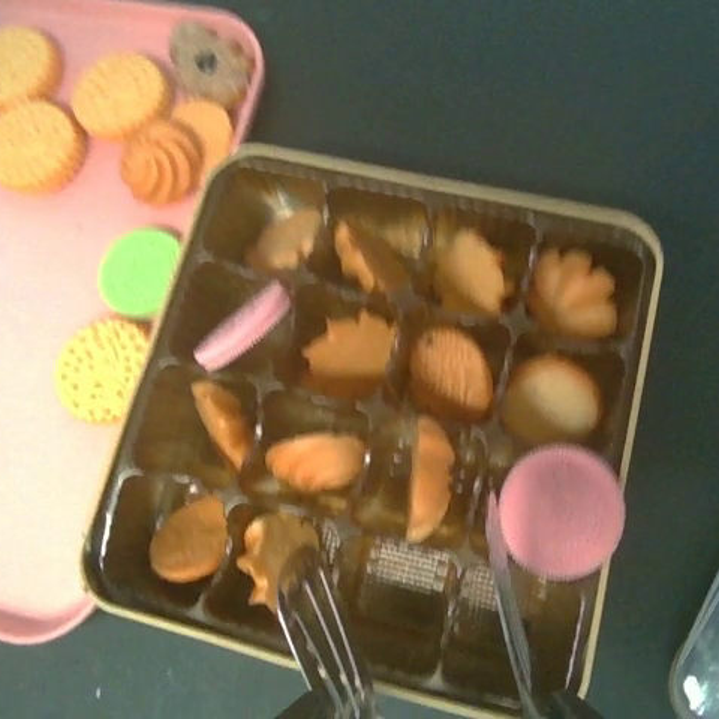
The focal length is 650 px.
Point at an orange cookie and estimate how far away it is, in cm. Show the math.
Pixel: (122, 96)
Edge pixels: (78, 119), (159, 69)
Size in the image = √((159 − 78)² + (119 − 69)²) = 95 px
True size ≈ 4.6 cm
Distance from the camera = focal length × true size / size in the image = 650 × 4.6 / 95 = 31.5 cm
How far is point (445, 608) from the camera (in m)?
0.231
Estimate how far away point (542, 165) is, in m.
0.308
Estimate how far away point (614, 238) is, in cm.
24.4
